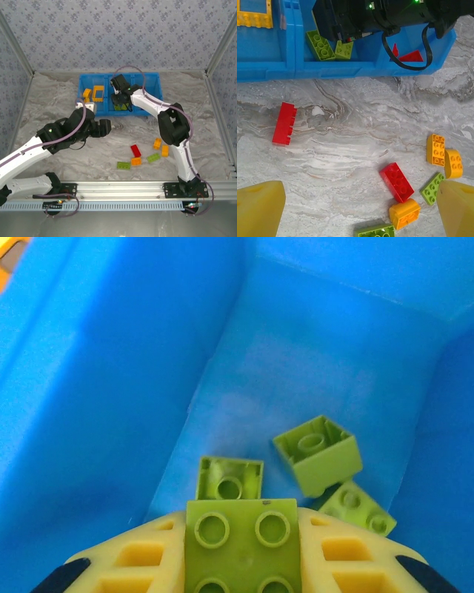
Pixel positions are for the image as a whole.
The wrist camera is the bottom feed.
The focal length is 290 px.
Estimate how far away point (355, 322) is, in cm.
17.4
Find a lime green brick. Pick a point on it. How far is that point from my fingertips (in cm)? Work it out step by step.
Where the fingertips would meet: at (241, 524), depth: about 9.3 cm
Lime green brick: at (243, 541), depth: about 7.3 cm
Forward = object depth - fingertip depth = 7.3 - 9.3 = -2.0 cm
Right of the fingertips: about 0.0 cm
Down from the fingertips: about -0.3 cm
Distance = sqrt(forward^2 + right^2 + down^2) = sqrt((-2.0)^2 + 0.0^2 + (-0.3)^2) = 2.0 cm
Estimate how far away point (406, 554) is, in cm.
6.3
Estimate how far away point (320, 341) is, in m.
0.17
